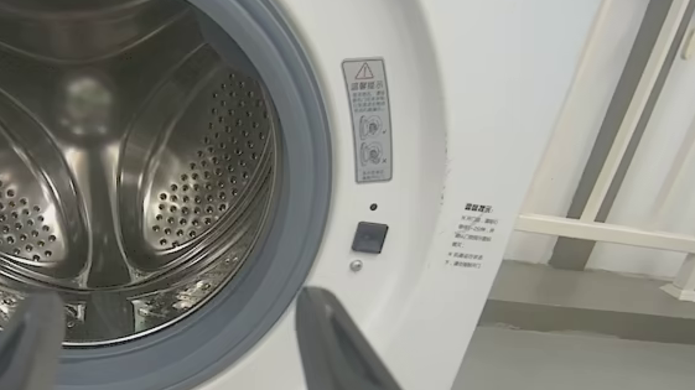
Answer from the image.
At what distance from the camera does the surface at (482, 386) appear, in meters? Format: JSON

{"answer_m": 1.30}

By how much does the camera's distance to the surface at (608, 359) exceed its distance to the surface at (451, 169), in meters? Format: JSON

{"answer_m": 1.24}

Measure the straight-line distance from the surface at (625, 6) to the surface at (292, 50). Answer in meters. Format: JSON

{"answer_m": 1.32}

